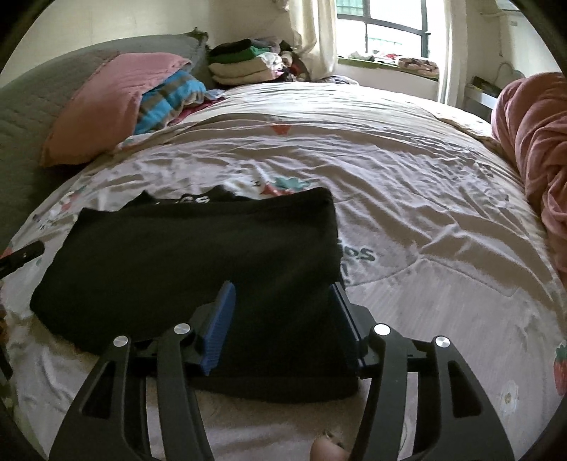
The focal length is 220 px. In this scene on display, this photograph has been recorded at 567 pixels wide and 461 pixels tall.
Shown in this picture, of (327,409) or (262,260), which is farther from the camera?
(262,260)

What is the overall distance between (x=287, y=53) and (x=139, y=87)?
1.768 meters

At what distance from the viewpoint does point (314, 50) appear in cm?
168.8

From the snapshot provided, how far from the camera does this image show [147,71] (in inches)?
20.95

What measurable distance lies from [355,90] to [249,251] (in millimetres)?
1250

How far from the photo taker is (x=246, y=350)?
138mm

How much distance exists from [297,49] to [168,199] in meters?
2.438

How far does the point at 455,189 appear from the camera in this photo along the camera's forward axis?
0.917ft

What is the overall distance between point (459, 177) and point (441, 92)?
2.530 metres

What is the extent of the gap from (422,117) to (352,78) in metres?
1.905

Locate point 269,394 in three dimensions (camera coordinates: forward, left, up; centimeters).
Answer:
(12.1, 0.8, -11.2)

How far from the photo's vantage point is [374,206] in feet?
0.844

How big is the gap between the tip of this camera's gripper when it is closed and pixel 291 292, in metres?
0.042

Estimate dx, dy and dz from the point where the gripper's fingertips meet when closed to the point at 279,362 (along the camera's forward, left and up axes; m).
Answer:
(0.003, 0.003, -0.053)

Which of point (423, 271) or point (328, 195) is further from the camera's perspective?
point (328, 195)

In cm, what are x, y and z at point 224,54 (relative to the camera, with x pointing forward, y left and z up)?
(123.3, 45.0, 139.5)

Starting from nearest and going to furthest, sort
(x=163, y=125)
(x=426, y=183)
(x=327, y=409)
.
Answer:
(x=327, y=409), (x=426, y=183), (x=163, y=125)

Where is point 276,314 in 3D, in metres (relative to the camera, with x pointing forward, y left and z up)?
(0.157, 0.004, -0.062)

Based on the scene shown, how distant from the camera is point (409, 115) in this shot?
0.640 m

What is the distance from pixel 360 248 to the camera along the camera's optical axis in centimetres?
22.3

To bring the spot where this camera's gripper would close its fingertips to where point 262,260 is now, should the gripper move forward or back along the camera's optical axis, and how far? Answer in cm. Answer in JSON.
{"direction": "forward", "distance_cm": 6.5}

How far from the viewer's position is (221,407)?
0.379 feet

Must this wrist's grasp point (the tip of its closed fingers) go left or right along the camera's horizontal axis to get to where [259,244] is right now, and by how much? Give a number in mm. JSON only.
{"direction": "left", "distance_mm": 22}

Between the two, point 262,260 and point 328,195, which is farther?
point 328,195

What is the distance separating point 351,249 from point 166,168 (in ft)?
1.272

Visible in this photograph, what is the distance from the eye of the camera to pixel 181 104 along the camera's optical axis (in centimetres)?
64.9

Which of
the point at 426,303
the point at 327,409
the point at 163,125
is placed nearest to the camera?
the point at 327,409
